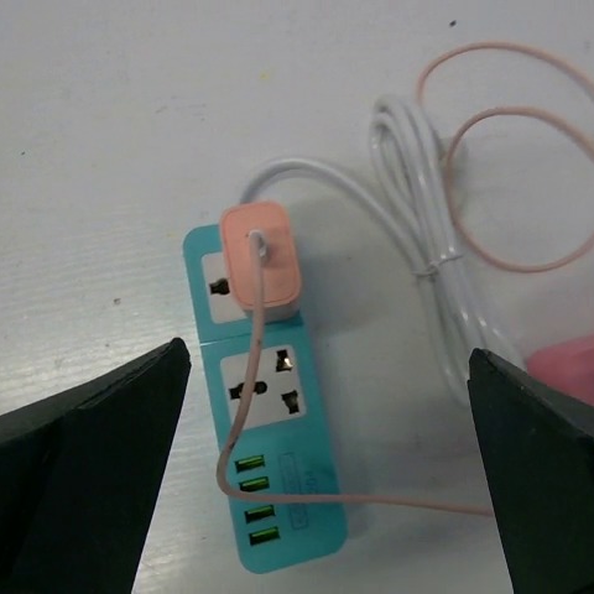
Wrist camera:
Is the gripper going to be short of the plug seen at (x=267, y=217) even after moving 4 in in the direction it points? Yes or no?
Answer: no
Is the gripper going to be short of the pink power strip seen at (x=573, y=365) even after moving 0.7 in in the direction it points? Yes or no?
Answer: yes
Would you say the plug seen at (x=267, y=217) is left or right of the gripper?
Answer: left
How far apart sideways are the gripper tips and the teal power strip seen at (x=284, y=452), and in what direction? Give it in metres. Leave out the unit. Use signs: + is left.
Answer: +0.022
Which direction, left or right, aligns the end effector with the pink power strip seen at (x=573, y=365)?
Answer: right
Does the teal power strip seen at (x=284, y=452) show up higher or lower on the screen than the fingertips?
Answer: lower
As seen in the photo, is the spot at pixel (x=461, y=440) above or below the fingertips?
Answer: below
